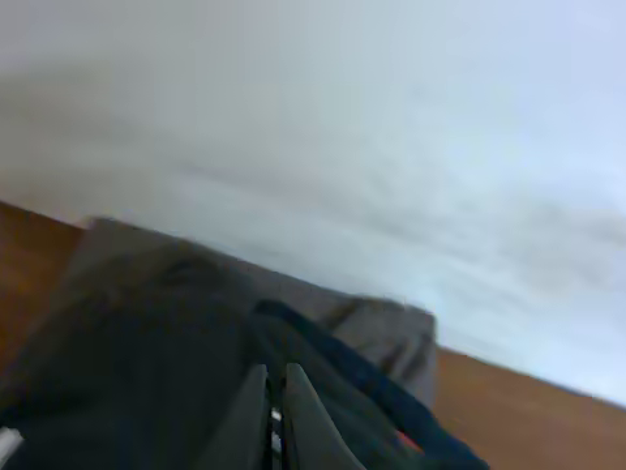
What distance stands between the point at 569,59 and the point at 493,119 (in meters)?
0.039

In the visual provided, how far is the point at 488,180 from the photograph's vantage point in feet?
0.809

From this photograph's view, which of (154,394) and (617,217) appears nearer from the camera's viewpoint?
(154,394)

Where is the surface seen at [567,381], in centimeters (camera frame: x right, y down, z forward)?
(21.4, 12.4, 37.1)

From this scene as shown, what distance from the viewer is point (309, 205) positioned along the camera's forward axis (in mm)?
293

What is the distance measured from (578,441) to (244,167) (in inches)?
13.31

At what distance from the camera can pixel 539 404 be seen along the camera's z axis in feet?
1.194

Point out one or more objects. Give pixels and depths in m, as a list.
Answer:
- white wall (384, 131): 0.239 m
- dark fabric (150, 380): 0.215 m

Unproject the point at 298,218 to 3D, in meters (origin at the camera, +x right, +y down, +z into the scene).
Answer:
(-0.011, -0.012, 0.305)

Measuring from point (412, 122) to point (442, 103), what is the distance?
0.058ft

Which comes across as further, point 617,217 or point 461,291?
point 461,291

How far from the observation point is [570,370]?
35.8 centimetres

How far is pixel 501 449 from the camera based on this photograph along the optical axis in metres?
0.335

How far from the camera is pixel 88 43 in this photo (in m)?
0.245

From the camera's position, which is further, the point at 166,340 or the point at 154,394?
the point at 166,340

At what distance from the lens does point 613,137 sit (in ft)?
0.701

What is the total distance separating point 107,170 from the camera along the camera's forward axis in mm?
321

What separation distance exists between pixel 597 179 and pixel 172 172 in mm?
262
